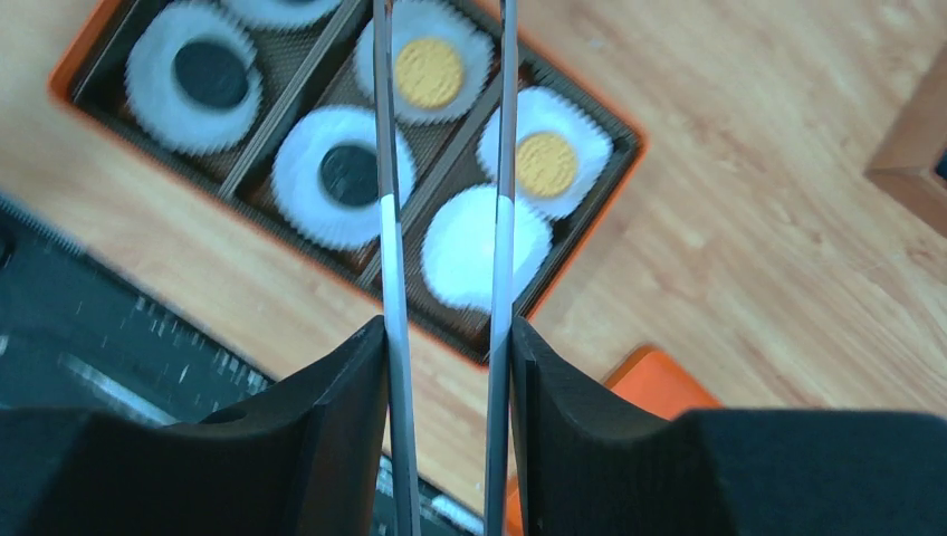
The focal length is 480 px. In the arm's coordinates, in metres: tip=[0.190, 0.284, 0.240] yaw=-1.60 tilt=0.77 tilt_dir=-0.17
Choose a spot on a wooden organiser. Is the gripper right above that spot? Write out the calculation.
Wooden organiser: pixel (304, 58)
Going straight down, the gripper lands at: (423, 262)
Error right in the image ≈ -0.080 m
Error up in the image ≈ 0.141 m
Image right, in the arm's axes = (cos(yaw), sin(yaw)) = (cos(-1.60), sin(-1.60)) = (-0.029, -1.000)
Image up, in the arm's axes = (-sin(yaw), cos(yaw)) = (1.000, -0.029)
Move = error right × image right + error up × image up = -0.080 × (-0.029, -1.000) + 0.141 × (1.000, -0.029) = (0.143, 0.076) m
Target = tip + move = (0.190, 0.284) + (0.143, 0.076) = (0.333, 0.360) m
Length of the move = √(0.143² + 0.076²) = 0.162 m
Lined up (within 0.02 m)? 0.162 ≥ 0.02, so no
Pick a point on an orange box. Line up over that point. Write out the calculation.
Orange box: pixel (649, 380)
Going straight down, the gripper lands at: (423, 262)
Error right in the image ≈ 0.190 m
Error up in the image ≈ -0.102 m
Image right, in the arm's axes = (cos(yaw), sin(yaw)) = (cos(-1.60), sin(-1.60)) = (-0.029, -1.000)
Image up, in the arm's axes = (-sin(yaw), cos(yaw)) = (1.000, -0.029)
Move = error right × image right + error up × image up = 0.190 × (-0.029, -1.000) + (-0.102) × (1.000, -0.029) = (-0.108, -0.187) m
Target = tip + move = (0.190, 0.284) + (-0.108, -0.187) = (0.082, 0.097) m
Length of the move = √((-0.108)² + (-0.187)²) = 0.216 m
Already lined up (within 0.02 m)? 0.216 ≥ 0.02, so no
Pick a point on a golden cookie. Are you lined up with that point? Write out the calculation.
Golden cookie: pixel (429, 64)
Going straight down, the gripper lands at: (423, 262)
Error right in the image ≈ 0.005 m
Error up in the image ≈ 0.140 m
Image right, in the arm's axes = (cos(yaw), sin(yaw)) = (cos(-1.60), sin(-1.60)) = (-0.029, -1.000)
Image up, in the arm's axes = (-sin(yaw), cos(yaw)) = (1.000, -0.029)
Move = error right × image right + error up × image up = 0.005 × (-0.029, -1.000) + 0.140 × (1.000, -0.029) = (0.140, -0.009) m
Target = tip + move = (0.190, 0.284) + (0.140, -0.009) = (0.330, 0.275) m
Length of the move = √(0.140² + (-0.009)²) = 0.140 m
Lined up (within 0.02 m)? 0.140 ≥ 0.02, so no
